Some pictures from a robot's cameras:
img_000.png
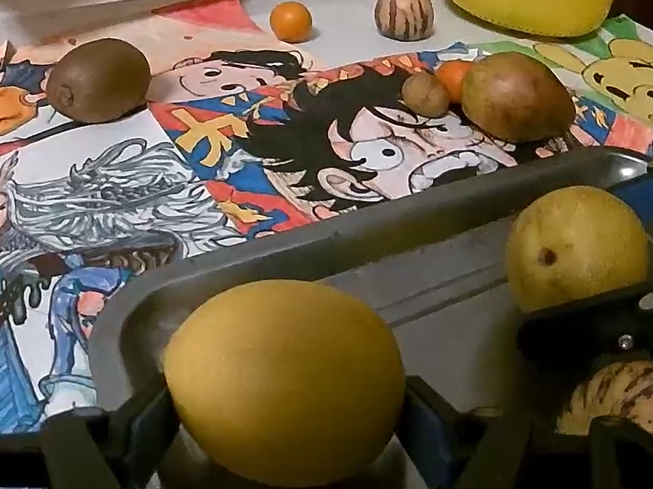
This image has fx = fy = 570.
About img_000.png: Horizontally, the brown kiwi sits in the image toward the left.
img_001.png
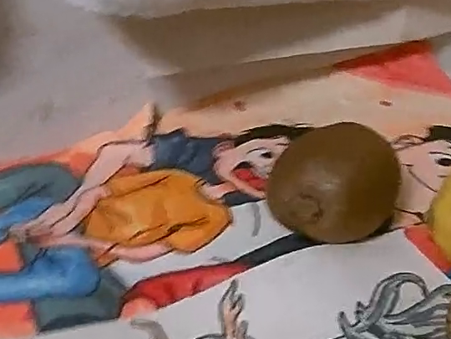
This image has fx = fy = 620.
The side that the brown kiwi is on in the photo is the right.
